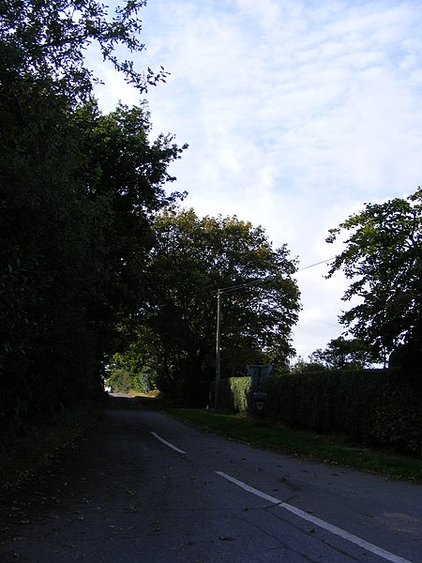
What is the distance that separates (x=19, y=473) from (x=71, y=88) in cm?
667

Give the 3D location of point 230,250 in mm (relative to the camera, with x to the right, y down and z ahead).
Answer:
(1662, -2716, 45219)

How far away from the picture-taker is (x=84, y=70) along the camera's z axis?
29.9 ft

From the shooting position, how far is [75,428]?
18562 mm

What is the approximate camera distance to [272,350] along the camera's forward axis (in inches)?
1859

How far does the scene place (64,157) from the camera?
25.2ft

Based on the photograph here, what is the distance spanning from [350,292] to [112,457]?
1011 centimetres

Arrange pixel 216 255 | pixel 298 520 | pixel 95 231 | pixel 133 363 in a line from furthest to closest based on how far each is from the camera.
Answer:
pixel 133 363, pixel 216 255, pixel 95 231, pixel 298 520

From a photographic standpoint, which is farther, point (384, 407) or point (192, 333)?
point (192, 333)

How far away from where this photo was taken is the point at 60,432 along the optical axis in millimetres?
15562

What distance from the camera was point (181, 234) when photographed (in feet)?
147

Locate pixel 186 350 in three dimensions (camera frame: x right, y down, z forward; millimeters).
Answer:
(-2242, 6218, 47188)

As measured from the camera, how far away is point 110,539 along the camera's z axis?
18.7 ft

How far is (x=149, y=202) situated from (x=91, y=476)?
11436 millimetres

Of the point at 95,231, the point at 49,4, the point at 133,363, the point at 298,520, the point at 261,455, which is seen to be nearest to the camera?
the point at 298,520

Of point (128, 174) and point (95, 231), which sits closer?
point (95, 231)

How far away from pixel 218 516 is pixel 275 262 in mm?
40623

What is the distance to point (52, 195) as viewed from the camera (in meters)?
6.88

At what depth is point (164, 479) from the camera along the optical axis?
955 centimetres

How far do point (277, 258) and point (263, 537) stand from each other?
41816 mm

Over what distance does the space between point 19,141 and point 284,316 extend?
40333mm

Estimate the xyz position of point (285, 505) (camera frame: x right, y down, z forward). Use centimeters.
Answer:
(105, 315, 736)

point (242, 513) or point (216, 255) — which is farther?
point (216, 255)
